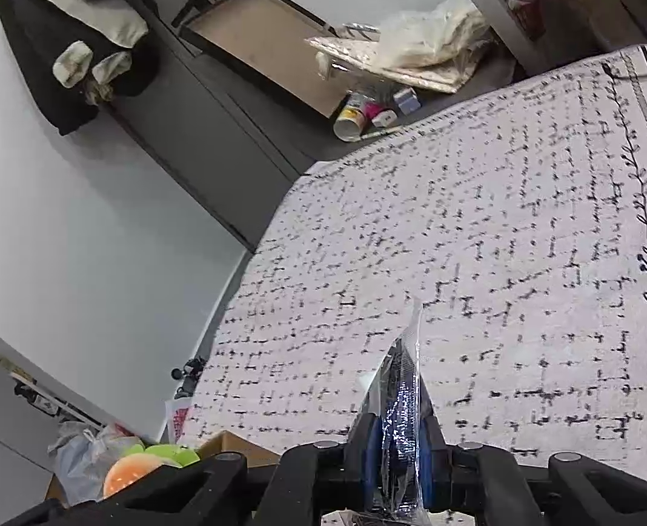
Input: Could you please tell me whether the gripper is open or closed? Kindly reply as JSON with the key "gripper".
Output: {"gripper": "closed"}
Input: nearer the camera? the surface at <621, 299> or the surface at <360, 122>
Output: The surface at <621, 299>.
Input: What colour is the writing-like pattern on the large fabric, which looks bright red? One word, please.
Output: Black
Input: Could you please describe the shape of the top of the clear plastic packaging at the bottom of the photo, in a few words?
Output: Tapering to a point
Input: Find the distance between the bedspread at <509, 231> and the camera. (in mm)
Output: 397 mm.
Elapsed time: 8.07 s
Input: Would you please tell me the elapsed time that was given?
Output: The elapsed time given is 8.07 s.
